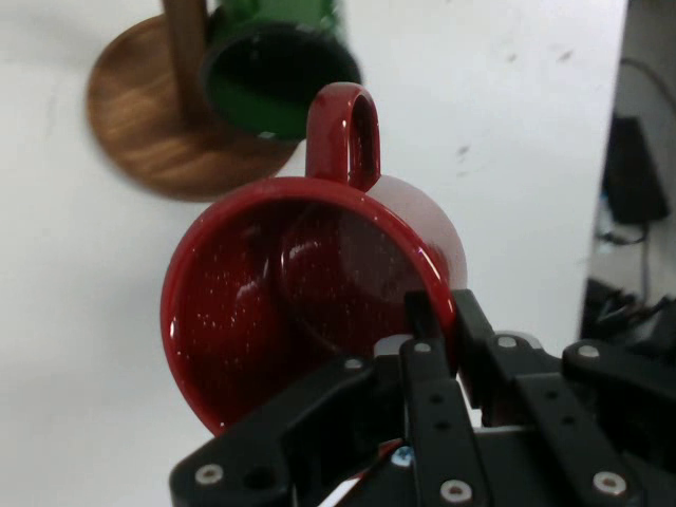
Input: Is a red mug in the frame? Return a boolean.
Output: True
Input: What distance separates the spot at x=204, y=240 from the camera?
Output: 197 mm
Input: In terms of distance to the camera, which is greater: the spot at x=260, y=372 or the green mug? Not visible? Then just say "NOT_FOUND".
Output: The green mug
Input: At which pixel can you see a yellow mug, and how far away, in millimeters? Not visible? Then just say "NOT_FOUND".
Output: NOT_FOUND
